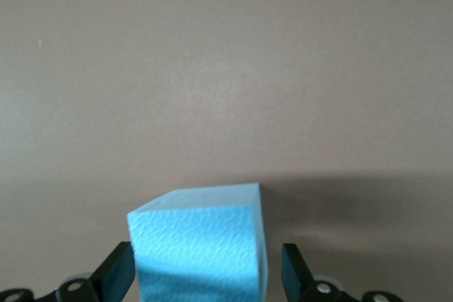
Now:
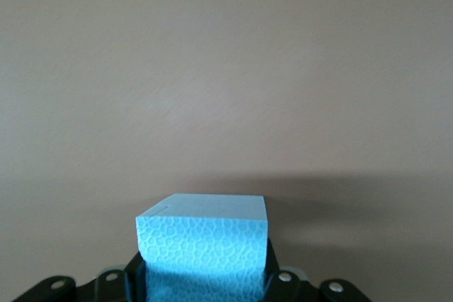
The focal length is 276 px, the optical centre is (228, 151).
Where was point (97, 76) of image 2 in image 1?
[152, 37]
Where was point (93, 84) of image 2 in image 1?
[148, 45]
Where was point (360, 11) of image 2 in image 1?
out of view
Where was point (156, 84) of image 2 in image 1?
[214, 42]
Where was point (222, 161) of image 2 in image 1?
[285, 120]
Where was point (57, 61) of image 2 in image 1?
[112, 24]
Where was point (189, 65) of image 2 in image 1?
[248, 20]
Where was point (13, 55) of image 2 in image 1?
[70, 20]
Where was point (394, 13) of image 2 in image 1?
out of view
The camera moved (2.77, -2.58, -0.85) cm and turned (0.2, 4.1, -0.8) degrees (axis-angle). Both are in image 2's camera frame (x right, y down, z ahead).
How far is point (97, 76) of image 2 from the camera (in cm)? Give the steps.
Same point in image 1: (152, 37)
Lens distortion: small
Corrected for the turn = (152, 37) rotated by (-0.2, -4.1, 0.8) degrees = (132, 34)
Parallax in y = 34 - 76 = -42 px
Pixels from centre = 34 - 151 = -117 px
Depth = (focal length · move down - pixels from centre · move ahead) / parallax = (276 · (-2.58) - (-117) · (-0.85)) / (-42) = (-712.08 - 99.45) / (-42) = -811.53 / (-42) = 19.3 cm
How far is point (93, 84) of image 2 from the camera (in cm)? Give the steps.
Same point in image 1: (148, 45)
Lens distortion: small
Corrected for the turn = (148, 45) rotated by (-0.2, -4.1, 0.8) degrees = (128, 42)
Parallax in y = 42 - 84 = -42 px
Pixels from centre = 42 - 151 = -109 px
Depth = (focal length · move down - pixels from centre · move ahead) / parallax = (276 · (-2.58) - (-109) · (-0.85)) / (-42) = (-712.08 - 92.65) / (-42) = -804.73 / (-42) = 19.2 cm
